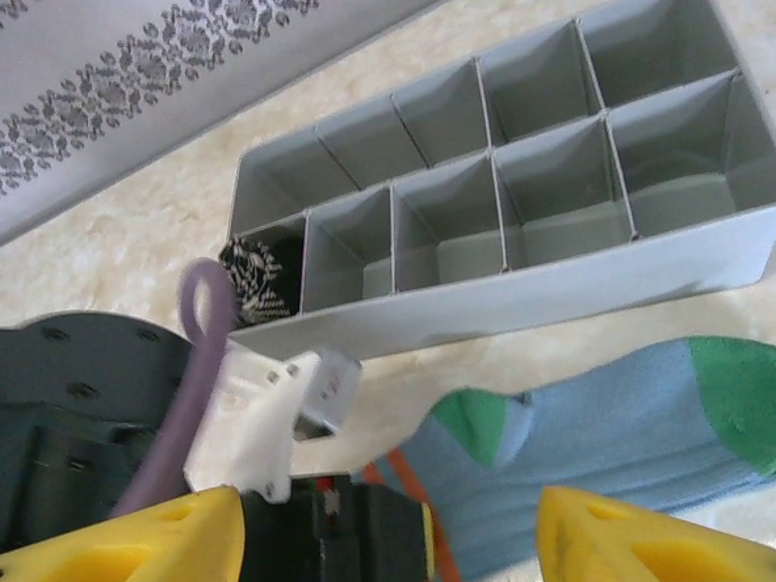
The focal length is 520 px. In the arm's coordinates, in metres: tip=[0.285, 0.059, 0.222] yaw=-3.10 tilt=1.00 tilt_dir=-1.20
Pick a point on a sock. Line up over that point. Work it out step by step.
Sock: at (684, 423)
Where the gripper would land: (573, 555)
Offset right in the picture ≈ 0.064 m
Offset up in the picture ≈ 0.056 m
Picture right, in the arm's axes = (cos(yaw), sin(yaw)) = (cos(-3.10), sin(-3.10)) = (-0.999, -0.042)
Picture up, in the arm's axes = (-sin(yaw), cos(yaw)) = (0.042, -0.999)
Move = offset right × picture right + offset up × picture up = 0.064 × (-0.999, -0.042) + 0.056 × (0.042, -0.999) = (-0.062, -0.059) m
New position = tip + move = (0.285, 0.059) + (-0.062, -0.059) = (0.223, 0.000) m
Length of the move = √((-0.062)² + (-0.059)²) = 0.086 m
Lined up before moving (within 0.02 m)? 0.086 ≥ 0.02, so no
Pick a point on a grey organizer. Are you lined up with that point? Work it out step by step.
Grey organizer: at (586, 168)
Where the gripper would land: (573, 555)
Offset right in the picture ≈ 0.047 m
Offset up in the picture ≈ 0.196 m
Picture right, in the arm's axes = (cos(yaw), sin(yaw)) = (cos(-3.10), sin(-3.10)) = (-0.999, -0.042)
Picture up, in the arm's axes = (-sin(yaw), cos(yaw)) = (0.042, -0.999)
Move = offset right × picture right + offset up × picture up = 0.047 × (-0.999, -0.042) + 0.196 × (0.042, -0.999) = (-0.039, -0.198) m
New position = tip + move = (0.285, 0.059) + (-0.039, -0.198) = (0.246, -0.139) m
Length of the move = √((-0.039)² + (-0.198)²) = 0.202 m
Lined up (within 0.02 m)? 0.202 ≥ 0.02, so no
